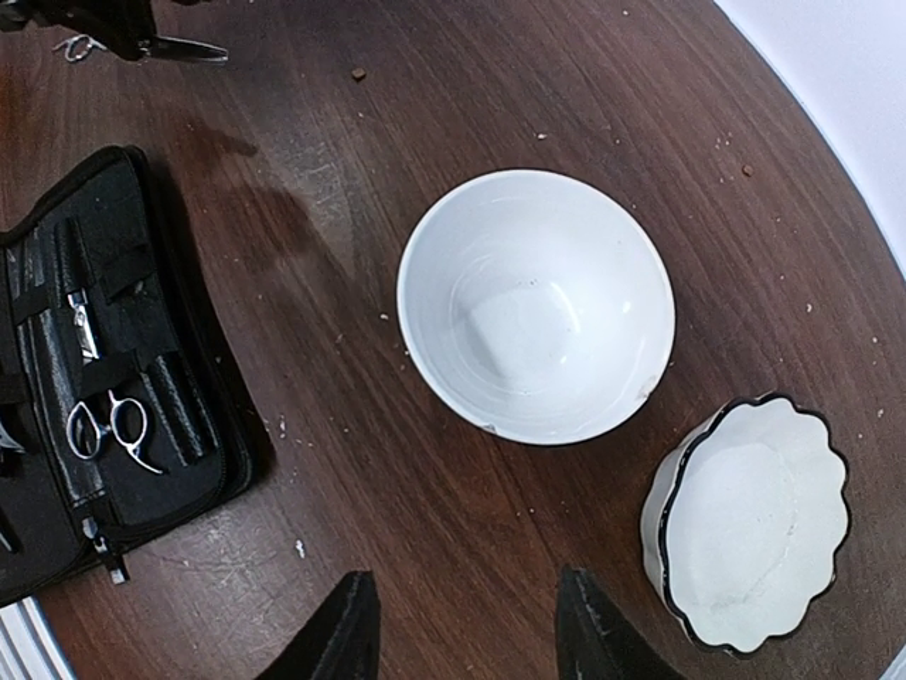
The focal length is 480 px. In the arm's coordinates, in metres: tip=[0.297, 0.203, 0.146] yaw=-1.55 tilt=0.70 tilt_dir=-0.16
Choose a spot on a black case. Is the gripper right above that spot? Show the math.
Black case: at (99, 234)
Spot straight below the gripper: (428, 524)
Gap right in the picture: about -0.196 m
Gap up in the picture: about 0.149 m
Picture right, in the arm's axes = (cos(yaw), sin(yaw)) = (cos(-1.55), sin(-1.55)) = (0.021, -1.000)
Picture up, in the arm's axes = (-sin(yaw), cos(yaw)) = (1.000, 0.021)
Move = gap right * picture right + gap up * picture up = -0.196 * (0.021, -1.000) + 0.149 * (1.000, 0.021) = (0.145, 0.199) m
Goal = tip + move = (0.297, 0.203) + (0.145, 0.199) = (0.442, 0.402) m
Distance to move = sqrt(0.145^2 + 0.199^2) = 0.246 m
Lined up (within 0.02 m)? 0.246 >= 0.02, so no
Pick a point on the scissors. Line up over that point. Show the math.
Scissors: at (82, 421)
Spot straight below the gripper: (428, 524)
Gap right in the picture: about -0.189 m
Gap up in the picture: about 0.042 m
Picture right, in the arm's axes = (cos(yaw), sin(yaw)) = (cos(-1.55), sin(-1.55)) = (0.021, -1.000)
Picture up, in the arm's axes = (-sin(yaw), cos(yaw)) = (1.000, 0.021)
Move = gap right * picture right + gap up * picture up = -0.189 * (0.021, -1.000) + 0.042 * (1.000, 0.021) = (0.038, 0.190) m
Goal = tip + move = (0.297, 0.203) + (0.038, 0.190) = (0.335, 0.393) m
Distance to move = sqrt(0.038^2 + 0.190^2) = 0.194 m
Lined up before moving (within 0.02 m)? 0.194 >= 0.02, so no
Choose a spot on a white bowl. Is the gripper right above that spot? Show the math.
White bowl: at (535, 298)
Spot straight below the gripper: (428, 524)
Gap right in the picture: about 0.054 m
Gap up in the picture: about 0.112 m
Picture right, in the arm's axes = (cos(yaw), sin(yaw)) = (cos(-1.55), sin(-1.55)) = (0.021, -1.000)
Picture up, in the arm's axes = (-sin(yaw), cos(yaw)) = (1.000, 0.021)
Move = gap right * picture right + gap up * picture up = 0.054 * (0.021, -1.000) + 0.112 * (1.000, 0.021) = (0.113, -0.052) m
Goal = tip + move = (0.297, 0.203) + (0.113, -0.052) = (0.410, 0.151) m
Distance to move = sqrt(0.113^2 + (-0.052)^2) = 0.124 m
Lined up (within 0.02 m)? 0.124 >= 0.02, so no
